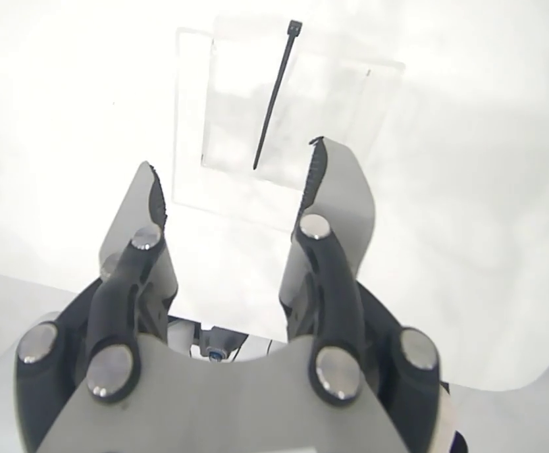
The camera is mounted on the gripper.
What's the depth of the spot at pixel (282, 182) in this frame?
A: 8.9 cm
B: 19.3 cm
B: 19.3 cm
What's the depth of the spot at pixel (51, 23) in this frame?
A: 14.0 cm
B: 53.9 cm
C: 27.5 cm
A: 14.0 cm
What's the depth of the spot at pixel (409, 21) in this frame?
A: 13.1 cm
B: 23.8 cm
C: 7.2 cm
A: 13.1 cm
What's the depth of the spot at pixel (352, 276) in this frame?
A: 4.2 cm
B: 8.3 cm
B: 8.3 cm
What's the depth of the spot at pixel (517, 280) in this frame?
A: 21.9 cm
B: 12.8 cm
C: 37.3 cm
D: 7.5 cm
A: 21.9 cm
